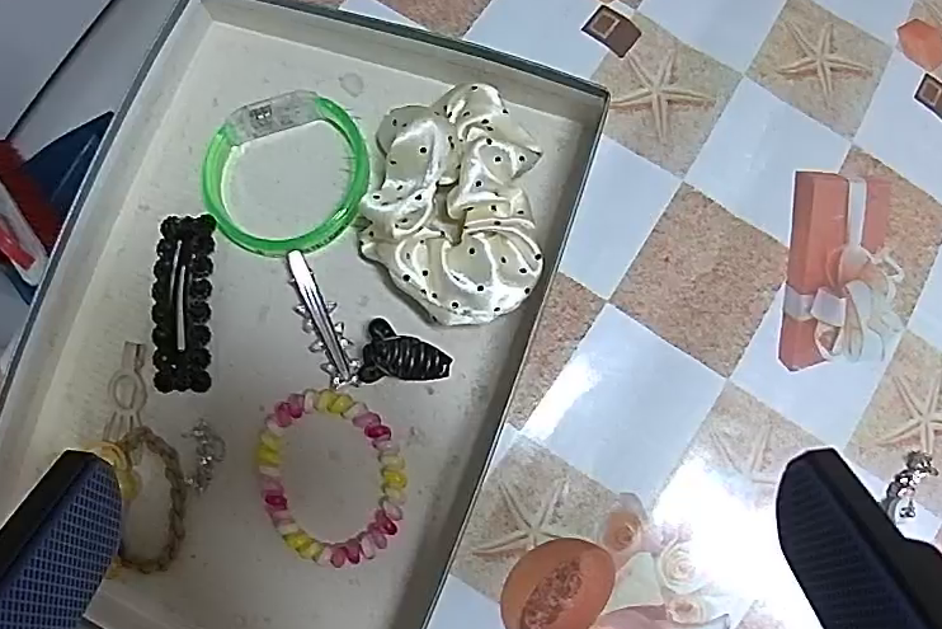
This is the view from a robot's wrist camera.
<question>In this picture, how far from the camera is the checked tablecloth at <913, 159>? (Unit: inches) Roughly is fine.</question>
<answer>Approximately 13 in.</answer>
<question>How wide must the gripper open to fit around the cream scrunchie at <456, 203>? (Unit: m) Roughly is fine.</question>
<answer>Looks like 0.07 m.</answer>
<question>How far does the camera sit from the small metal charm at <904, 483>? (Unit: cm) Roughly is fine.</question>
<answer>The small metal charm at <904, 483> sits about 29 cm away.</answer>
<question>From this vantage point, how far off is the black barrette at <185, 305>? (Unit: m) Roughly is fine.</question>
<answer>About 0.34 m from the camera.</answer>
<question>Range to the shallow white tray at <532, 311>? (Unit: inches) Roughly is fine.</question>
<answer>That's 12 in.</answer>
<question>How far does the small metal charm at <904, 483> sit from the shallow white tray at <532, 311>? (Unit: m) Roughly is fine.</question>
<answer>Looks like 0.19 m.</answer>
